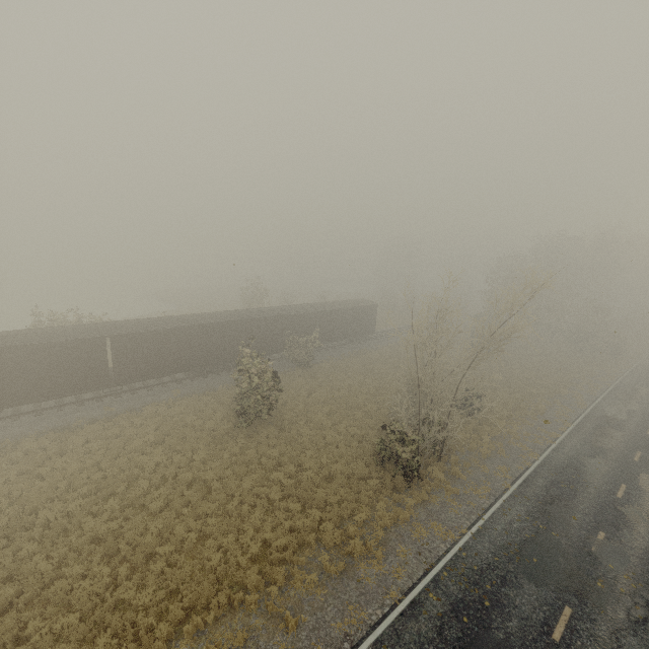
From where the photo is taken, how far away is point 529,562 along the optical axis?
12820 millimetres

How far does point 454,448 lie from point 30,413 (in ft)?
85.9

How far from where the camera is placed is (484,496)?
1630cm

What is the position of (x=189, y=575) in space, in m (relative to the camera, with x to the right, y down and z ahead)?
(-4.91, 9.09, 11.76)

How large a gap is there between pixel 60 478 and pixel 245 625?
11688 millimetres

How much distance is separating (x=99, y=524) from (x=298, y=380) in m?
16.4

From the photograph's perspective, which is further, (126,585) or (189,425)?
(189,425)

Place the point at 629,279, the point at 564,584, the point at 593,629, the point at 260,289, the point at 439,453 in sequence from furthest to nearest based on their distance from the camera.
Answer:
the point at 629,279 → the point at 260,289 → the point at 439,453 → the point at 564,584 → the point at 593,629

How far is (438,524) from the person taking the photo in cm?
1461

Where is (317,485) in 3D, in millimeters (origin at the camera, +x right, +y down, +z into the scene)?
(-340, 8296, 16750)

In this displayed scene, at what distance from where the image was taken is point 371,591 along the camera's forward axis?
38.0 feet

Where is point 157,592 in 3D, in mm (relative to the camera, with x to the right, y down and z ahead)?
(-5606, 9015, 10906)

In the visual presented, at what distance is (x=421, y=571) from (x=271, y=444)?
10.1 metres

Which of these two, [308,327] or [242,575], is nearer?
[242,575]

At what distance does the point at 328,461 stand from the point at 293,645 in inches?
332

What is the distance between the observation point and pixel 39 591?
10820mm

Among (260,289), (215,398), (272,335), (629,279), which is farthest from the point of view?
(629,279)

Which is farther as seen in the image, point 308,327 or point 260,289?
point 260,289

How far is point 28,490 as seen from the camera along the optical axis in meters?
15.0
